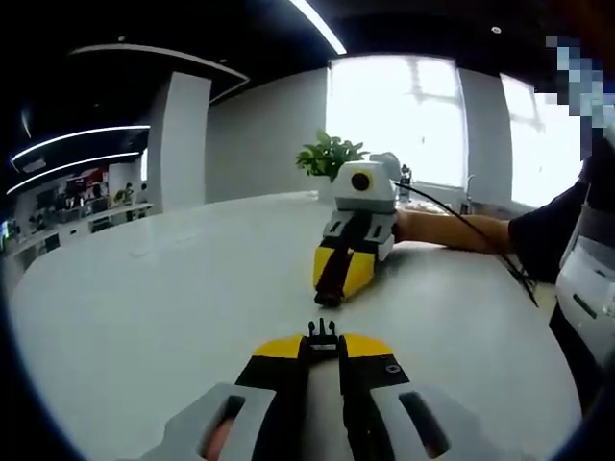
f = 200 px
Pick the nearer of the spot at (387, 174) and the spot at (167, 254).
spot at (387, 174)

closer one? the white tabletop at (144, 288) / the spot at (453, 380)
spot at (453, 380)

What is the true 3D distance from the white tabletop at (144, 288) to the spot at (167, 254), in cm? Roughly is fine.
13

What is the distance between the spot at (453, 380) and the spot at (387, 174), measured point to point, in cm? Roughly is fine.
23

